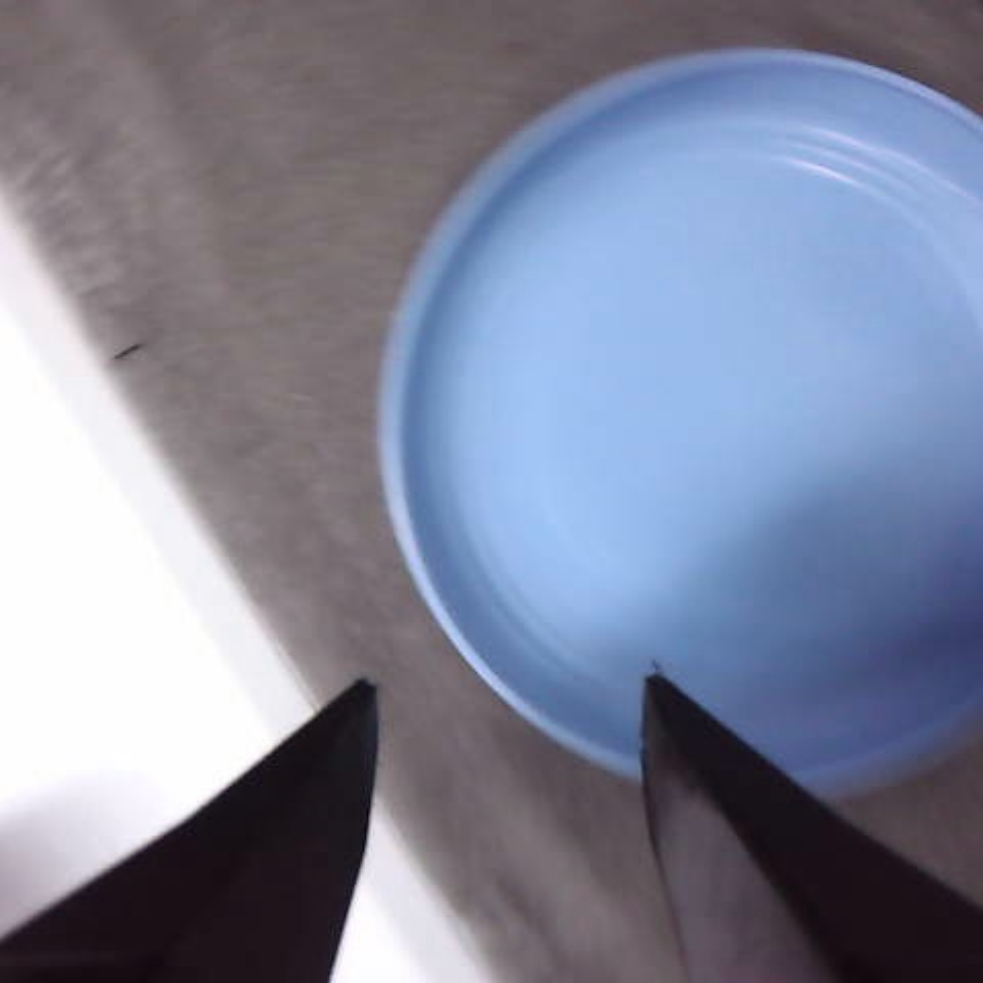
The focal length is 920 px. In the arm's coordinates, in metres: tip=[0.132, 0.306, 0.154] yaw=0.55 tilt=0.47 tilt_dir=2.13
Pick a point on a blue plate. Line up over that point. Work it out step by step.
Blue plate: pixel (762, 377)
Going straight down, the gripper lands at: (508, 642)
Gap right in the image ≈ 0.070 m
Gap up in the image ≈ 0.074 m
Image right, in the arm's axes = (cos(yaw), sin(yaw)) = (cos(0.55), sin(0.55)) = (0.853, 0.523)
Image up, in the arm's axes = (-sin(yaw), cos(yaw)) = (-0.523, 0.853)
Move = gap right · image right + gap up · image up = 0.070 · (0.853, 0.523) + 0.074 · (-0.523, 0.853) = (0.021, 0.100) m
Goal = tip + move = (0.132, 0.306) + (0.021, 0.100) = (0.153, 0.406) m
Distance to move = √(0.021² + 0.100²) = 0.102 m
Lined up to begin with (within 0.02 m)? 0.102 ≥ 0.02, so no
